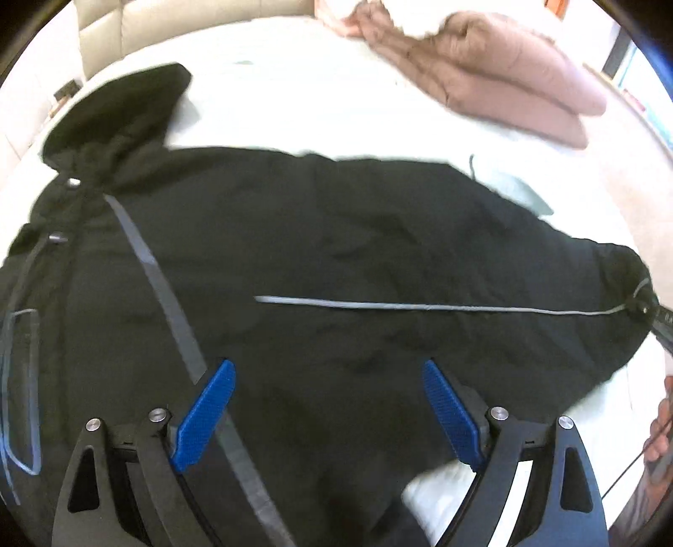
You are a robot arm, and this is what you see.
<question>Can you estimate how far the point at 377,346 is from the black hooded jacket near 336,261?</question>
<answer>0.059 metres</answer>
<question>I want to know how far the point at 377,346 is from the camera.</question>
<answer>0.146 metres</answer>
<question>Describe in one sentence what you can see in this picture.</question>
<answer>A black jacket with thin grey stripes is laid out on a white surface beneath my blue-tipped gripper, with a folded pinkish-brown padded item behind it and part of a person's hand at the right edge.</answer>
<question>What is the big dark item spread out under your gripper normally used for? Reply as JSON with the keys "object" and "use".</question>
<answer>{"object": "jacket", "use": "worn on the upper body to keep warm and protected from the weather"}</answer>
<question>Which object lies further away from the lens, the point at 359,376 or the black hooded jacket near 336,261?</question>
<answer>The black hooded jacket near 336,261</answer>
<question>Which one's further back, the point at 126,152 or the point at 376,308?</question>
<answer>The point at 126,152</answer>
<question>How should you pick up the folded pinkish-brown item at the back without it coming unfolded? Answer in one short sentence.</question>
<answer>Grip all of its folded layers together and lift it slowly, keeping it level.</answer>
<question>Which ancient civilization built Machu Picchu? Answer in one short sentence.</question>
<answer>Machu Picchu was built by the Inca.</answer>
